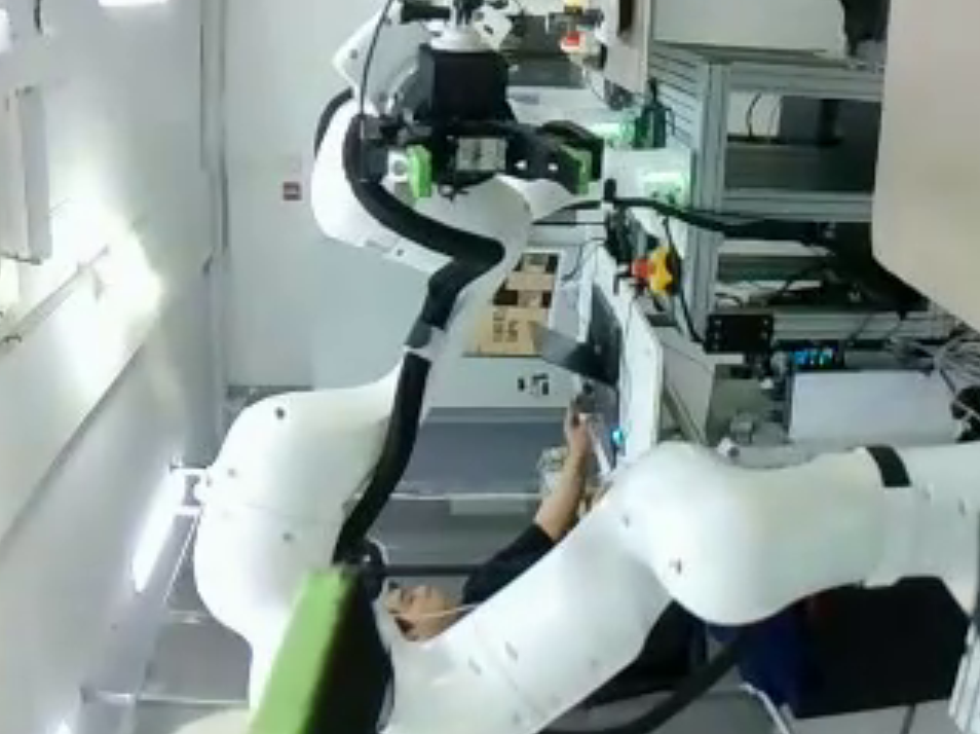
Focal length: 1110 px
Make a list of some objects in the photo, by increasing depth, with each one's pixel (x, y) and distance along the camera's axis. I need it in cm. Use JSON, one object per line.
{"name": "metal shelf", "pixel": [698, 87], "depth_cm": 234.2}
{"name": "white electronic device", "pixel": [833, 408], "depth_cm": 250.5}

